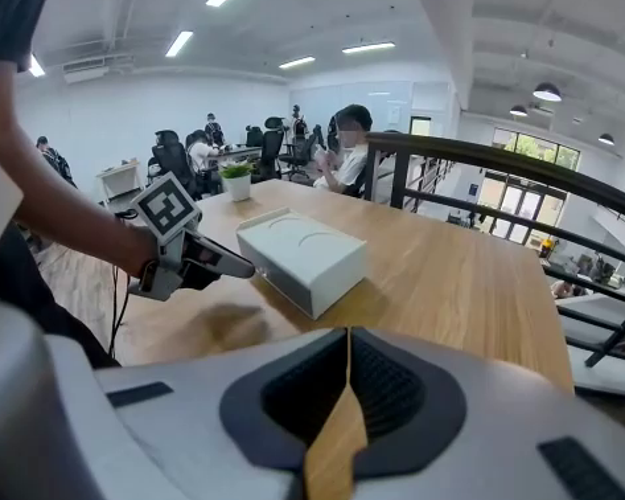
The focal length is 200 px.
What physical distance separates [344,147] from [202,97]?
5.15 metres

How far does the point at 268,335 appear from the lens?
305mm

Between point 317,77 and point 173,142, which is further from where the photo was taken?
point 317,77

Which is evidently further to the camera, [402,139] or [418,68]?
[418,68]

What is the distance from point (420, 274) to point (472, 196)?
4.91m

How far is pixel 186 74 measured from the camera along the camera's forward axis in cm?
352.3

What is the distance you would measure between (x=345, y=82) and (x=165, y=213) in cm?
608.7

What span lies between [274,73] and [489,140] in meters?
6.55

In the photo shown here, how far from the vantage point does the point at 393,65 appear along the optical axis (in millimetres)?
3354

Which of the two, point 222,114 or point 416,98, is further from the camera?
point 222,114

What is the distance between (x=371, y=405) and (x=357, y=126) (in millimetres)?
1404

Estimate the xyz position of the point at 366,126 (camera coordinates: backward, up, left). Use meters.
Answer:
(-1.148, 0.829, -0.345)

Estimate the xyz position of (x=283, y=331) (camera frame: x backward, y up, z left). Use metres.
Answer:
(-0.310, -0.128, 0.047)

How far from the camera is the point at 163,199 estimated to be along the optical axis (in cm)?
22.2

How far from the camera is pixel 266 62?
174.00 inches

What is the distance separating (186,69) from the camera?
344.9cm

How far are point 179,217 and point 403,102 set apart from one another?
5.49 m

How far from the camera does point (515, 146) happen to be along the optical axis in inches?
121.62

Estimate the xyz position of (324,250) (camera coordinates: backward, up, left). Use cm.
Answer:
(-34.9, -0.1, -2.0)

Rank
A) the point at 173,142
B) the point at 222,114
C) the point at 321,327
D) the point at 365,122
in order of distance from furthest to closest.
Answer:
1. the point at 222,114
2. the point at 173,142
3. the point at 365,122
4. the point at 321,327

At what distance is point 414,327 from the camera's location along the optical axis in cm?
28.9

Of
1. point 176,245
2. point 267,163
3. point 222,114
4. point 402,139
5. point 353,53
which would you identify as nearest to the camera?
point 176,245

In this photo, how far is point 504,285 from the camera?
1.058 ft
